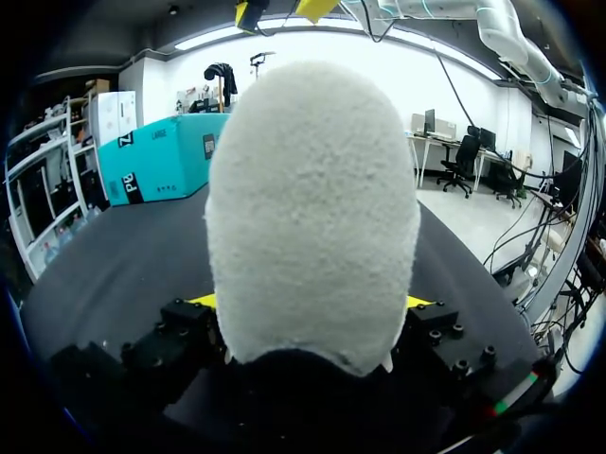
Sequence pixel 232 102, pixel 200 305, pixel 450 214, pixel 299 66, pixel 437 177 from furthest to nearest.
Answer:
pixel 437 177
pixel 232 102
pixel 450 214
pixel 200 305
pixel 299 66

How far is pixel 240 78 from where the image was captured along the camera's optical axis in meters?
2.43

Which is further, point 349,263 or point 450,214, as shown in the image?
point 450,214

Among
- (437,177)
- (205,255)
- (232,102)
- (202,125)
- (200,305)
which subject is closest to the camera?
(200,305)

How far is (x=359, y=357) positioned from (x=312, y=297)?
3.0cm

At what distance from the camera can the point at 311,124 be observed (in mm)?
46

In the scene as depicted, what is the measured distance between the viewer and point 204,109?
226.7cm

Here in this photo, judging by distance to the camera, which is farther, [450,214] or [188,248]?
[450,214]

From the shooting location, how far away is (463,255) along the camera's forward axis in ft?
0.54

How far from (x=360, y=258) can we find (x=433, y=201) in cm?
264.8

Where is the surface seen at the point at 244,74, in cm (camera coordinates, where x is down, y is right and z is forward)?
(-234.8, -99.5, 240.2)

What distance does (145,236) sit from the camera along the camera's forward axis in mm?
209

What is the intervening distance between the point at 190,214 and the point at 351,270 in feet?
0.94

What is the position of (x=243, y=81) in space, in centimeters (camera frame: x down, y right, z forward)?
(-222.2, -100.8, 246.1)

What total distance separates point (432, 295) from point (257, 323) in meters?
0.14

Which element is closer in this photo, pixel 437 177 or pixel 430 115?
pixel 430 115

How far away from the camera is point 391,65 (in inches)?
91.67

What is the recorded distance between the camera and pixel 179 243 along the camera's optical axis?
197mm

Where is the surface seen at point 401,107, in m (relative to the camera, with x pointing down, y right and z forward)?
(-1.931, 1.566, 2.677)

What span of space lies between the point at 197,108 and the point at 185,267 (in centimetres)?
310.9

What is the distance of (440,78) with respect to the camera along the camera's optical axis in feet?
7.60

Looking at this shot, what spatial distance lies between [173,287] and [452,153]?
379.0 cm

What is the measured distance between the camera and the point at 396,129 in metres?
0.05
